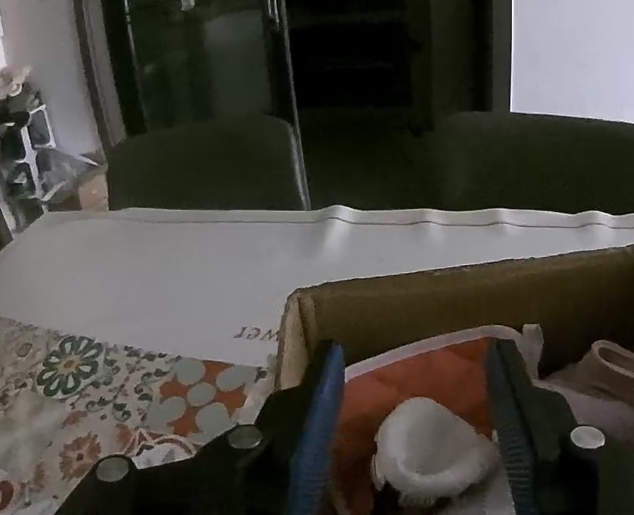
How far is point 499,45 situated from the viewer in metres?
1.15

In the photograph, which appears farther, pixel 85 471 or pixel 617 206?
pixel 617 206

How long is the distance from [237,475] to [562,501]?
0.185ft

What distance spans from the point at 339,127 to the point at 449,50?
1.595 ft

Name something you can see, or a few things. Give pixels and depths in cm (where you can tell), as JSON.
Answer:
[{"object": "patterned tile cloth", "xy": [19, 399]}, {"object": "white cover", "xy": [347, 251], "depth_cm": 55.9}, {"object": "pink sock", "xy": [625, 377], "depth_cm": 18.7}, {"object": "cardboard box", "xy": [474, 292], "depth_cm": 24.7}]

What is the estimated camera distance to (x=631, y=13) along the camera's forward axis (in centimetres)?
96.2

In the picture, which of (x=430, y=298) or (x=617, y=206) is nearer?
(x=430, y=298)

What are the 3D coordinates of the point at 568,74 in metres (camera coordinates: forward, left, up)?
(1.132, -0.730, 0.553)

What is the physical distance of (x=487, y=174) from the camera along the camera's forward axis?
599mm

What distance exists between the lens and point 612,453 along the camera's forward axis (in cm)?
6.4

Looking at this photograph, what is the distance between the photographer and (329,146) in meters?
1.68

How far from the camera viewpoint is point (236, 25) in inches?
57.72

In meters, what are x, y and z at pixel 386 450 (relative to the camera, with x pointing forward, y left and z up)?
(0.187, -0.027, -0.085)

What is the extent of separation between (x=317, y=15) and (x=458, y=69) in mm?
519

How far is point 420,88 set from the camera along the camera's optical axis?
4.875 feet

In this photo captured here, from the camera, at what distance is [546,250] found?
19.43 inches

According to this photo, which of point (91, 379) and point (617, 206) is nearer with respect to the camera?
point (91, 379)

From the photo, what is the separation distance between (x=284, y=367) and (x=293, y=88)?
1479mm
